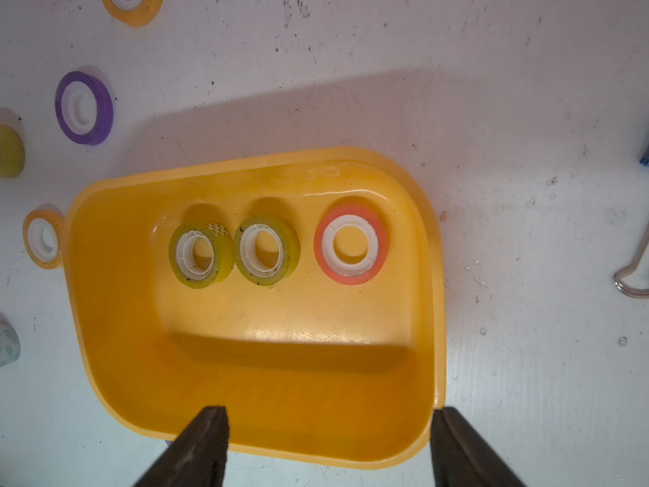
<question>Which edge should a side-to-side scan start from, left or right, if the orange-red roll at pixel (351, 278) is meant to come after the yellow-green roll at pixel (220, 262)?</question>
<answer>left</answer>
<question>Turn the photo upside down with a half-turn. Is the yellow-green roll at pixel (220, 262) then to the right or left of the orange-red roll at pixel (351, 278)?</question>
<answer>right</answer>
